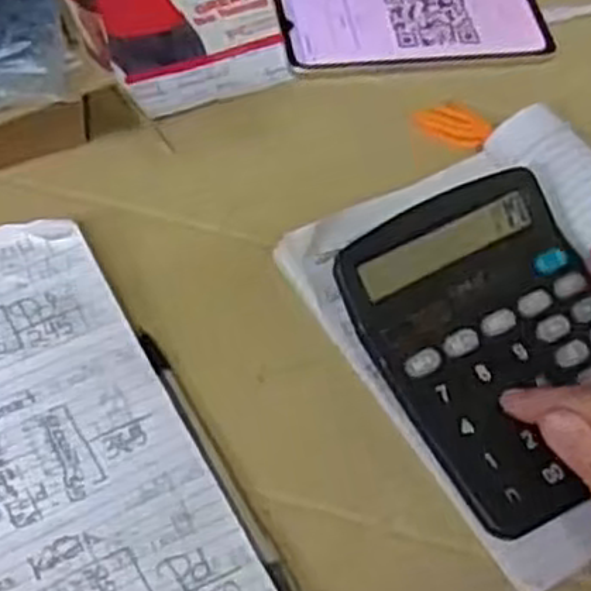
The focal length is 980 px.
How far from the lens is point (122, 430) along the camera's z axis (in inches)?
16.39

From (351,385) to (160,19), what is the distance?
0.846ft

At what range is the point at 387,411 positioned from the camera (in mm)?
449

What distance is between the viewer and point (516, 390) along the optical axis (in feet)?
1.397

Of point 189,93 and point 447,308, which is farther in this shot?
point 189,93

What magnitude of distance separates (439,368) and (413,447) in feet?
0.123

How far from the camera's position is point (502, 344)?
44.4 cm

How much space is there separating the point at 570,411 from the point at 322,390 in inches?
4.42

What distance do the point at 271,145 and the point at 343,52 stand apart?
0.080 m

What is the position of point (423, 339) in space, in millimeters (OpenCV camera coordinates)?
(56, 19, 439)

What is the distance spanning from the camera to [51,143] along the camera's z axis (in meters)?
0.506

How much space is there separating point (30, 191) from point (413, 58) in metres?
0.235

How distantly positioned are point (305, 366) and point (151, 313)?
77mm

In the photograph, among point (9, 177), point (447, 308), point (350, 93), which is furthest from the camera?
point (350, 93)

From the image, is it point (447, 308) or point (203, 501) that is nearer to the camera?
point (203, 501)

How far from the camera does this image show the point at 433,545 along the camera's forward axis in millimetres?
414

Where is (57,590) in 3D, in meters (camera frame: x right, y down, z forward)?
(-0.092, 0.114, 0.377)

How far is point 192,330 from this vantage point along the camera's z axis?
464 mm

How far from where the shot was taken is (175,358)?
454 mm

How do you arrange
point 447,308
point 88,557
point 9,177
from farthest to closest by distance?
point 9,177 → point 447,308 → point 88,557

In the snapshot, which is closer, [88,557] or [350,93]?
[88,557]

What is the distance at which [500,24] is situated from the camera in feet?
1.923

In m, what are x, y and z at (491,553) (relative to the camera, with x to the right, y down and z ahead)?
(0.081, 0.107, 0.416)
